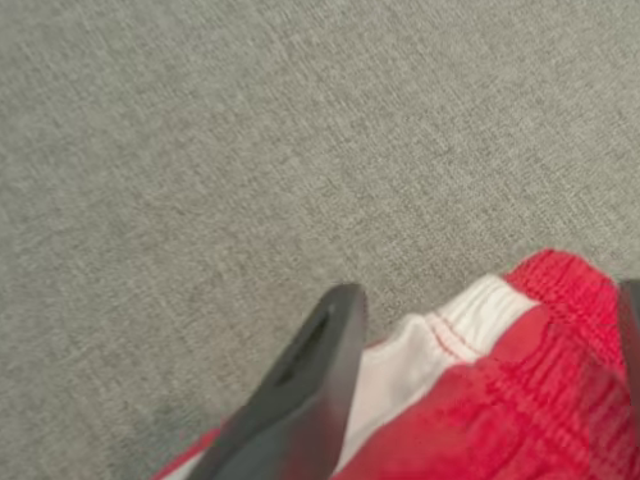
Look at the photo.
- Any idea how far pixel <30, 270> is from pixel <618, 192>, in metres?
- ~0.157 m
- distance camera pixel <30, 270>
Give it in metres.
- Roughly 0.156 m from the viewpoint.
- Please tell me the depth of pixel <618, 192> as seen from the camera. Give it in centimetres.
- It's roughly 18.1 cm from the lens.
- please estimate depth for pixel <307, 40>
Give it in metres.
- Its depth is about 0.182 m.
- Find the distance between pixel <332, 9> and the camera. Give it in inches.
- Somewhere near 7.3 in.
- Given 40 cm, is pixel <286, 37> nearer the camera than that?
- yes
